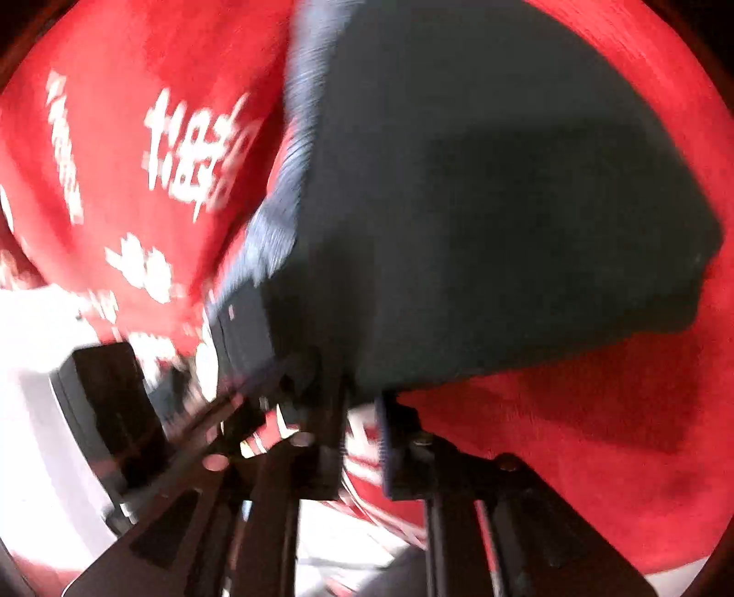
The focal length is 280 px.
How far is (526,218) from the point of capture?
0.073 m

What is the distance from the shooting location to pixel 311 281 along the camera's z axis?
165 mm

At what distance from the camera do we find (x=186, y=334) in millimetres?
951

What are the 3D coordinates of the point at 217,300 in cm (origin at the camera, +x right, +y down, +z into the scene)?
(-24.8, -2.0, 44.2)

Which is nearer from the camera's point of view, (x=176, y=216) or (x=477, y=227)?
(x=477, y=227)

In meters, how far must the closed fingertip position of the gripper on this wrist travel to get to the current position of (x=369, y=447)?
0.087

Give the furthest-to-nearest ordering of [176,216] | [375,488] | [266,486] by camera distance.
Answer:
[176,216], [375,488], [266,486]

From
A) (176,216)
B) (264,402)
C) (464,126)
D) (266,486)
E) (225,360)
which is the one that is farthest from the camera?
(225,360)

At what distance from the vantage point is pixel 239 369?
0.413 metres

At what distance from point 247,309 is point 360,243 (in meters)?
0.267

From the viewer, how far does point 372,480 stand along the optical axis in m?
0.200

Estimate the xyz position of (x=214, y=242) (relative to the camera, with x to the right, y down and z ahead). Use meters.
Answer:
(-0.239, -0.113, 0.405)

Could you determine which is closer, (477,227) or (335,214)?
(477,227)

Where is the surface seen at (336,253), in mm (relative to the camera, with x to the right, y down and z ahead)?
(-13, -31, 145)

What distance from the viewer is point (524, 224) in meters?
0.074

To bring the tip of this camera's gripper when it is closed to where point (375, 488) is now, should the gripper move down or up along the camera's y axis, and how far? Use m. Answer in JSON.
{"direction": "down", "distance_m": 0.109}

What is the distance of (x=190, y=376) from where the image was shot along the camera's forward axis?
126.3cm

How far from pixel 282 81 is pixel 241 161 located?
4.31 inches

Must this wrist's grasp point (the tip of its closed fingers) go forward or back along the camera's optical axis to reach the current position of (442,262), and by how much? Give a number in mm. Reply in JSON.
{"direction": "back", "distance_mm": 32}

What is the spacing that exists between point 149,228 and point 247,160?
22.5 cm

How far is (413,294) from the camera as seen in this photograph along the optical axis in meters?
0.110

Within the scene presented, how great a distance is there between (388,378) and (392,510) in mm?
150

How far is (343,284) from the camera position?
0.471 feet

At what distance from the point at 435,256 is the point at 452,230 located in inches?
0.47

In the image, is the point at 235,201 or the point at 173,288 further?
the point at 173,288

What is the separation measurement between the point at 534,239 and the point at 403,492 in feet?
0.269

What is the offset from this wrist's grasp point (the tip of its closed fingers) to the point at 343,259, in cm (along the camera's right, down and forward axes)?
(-1.0, -6.3, 1.2)
